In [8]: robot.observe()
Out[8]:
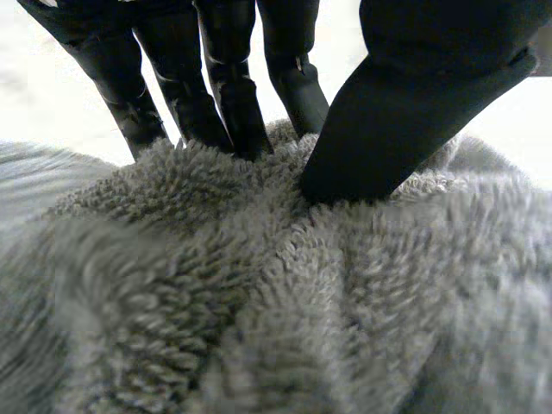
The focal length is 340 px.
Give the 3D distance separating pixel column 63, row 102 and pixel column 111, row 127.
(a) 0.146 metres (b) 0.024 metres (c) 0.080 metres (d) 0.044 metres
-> c
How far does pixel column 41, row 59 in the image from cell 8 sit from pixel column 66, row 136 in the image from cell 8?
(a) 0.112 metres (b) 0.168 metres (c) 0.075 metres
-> a
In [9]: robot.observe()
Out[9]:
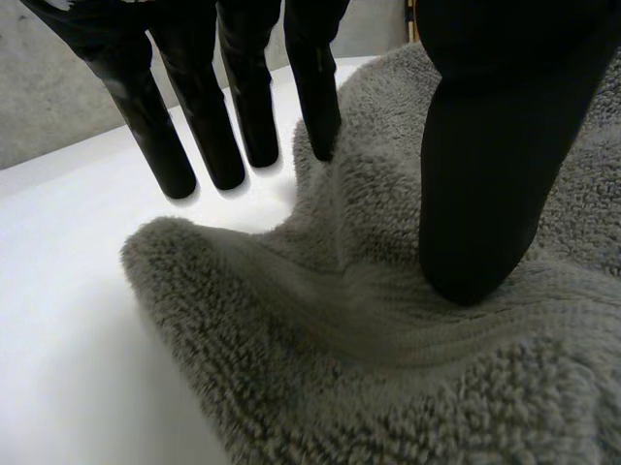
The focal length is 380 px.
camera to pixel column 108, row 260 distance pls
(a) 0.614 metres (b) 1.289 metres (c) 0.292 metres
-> c
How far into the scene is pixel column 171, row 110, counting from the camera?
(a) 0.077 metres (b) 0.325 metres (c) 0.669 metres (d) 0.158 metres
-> c
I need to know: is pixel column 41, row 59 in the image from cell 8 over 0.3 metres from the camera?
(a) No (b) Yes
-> b
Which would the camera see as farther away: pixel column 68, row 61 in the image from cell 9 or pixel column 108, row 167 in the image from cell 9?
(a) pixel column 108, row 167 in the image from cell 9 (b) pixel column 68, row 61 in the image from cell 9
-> b
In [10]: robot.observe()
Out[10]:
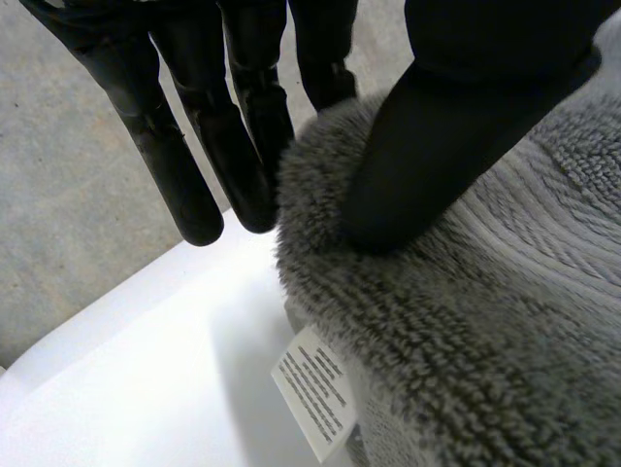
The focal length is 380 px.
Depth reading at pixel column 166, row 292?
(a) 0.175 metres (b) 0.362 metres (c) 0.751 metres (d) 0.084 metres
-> b
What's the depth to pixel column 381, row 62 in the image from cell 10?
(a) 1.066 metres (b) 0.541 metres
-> b
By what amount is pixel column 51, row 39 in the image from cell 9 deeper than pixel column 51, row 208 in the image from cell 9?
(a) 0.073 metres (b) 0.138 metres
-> b
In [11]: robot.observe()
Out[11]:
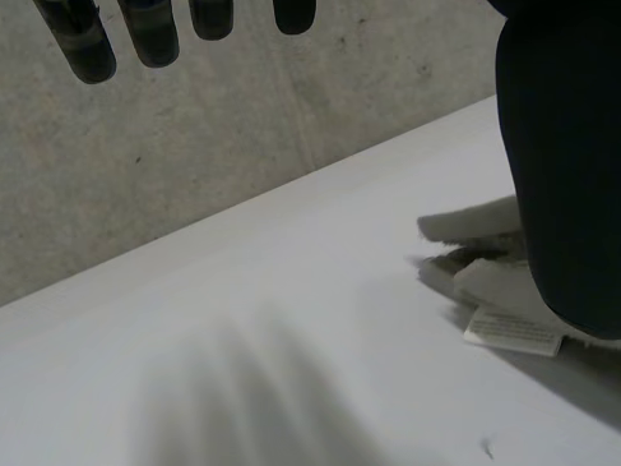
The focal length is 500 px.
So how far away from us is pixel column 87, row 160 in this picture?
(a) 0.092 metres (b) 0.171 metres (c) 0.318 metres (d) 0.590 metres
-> d
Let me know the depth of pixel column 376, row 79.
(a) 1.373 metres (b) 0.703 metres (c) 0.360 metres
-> b
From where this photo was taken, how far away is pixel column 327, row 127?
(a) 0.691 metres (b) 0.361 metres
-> a
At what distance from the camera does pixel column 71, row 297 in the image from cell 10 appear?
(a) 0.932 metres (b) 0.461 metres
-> b
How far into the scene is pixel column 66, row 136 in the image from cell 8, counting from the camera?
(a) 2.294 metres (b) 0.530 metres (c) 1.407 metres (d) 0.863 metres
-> b
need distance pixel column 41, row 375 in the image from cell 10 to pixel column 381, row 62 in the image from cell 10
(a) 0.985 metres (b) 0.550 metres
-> b
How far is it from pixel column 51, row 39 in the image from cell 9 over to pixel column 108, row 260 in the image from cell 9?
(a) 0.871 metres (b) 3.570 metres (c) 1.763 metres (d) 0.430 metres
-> d
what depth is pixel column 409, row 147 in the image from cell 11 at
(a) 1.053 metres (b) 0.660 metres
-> b
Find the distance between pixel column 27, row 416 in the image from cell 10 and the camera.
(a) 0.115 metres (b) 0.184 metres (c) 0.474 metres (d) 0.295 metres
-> d
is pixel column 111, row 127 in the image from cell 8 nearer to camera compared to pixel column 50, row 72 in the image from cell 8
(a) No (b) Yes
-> a
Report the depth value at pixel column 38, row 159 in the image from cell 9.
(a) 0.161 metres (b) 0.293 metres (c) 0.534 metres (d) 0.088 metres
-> c
